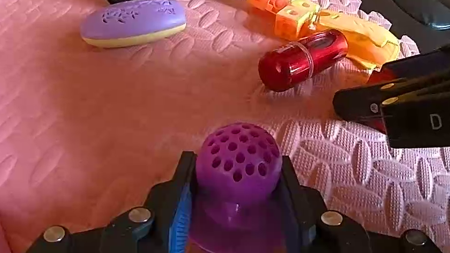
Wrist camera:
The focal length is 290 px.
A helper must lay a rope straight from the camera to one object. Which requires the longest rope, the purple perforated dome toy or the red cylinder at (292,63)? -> the red cylinder
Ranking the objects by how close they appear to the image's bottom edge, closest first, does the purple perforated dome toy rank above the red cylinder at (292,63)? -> yes
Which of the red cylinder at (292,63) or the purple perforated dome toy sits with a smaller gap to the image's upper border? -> the red cylinder
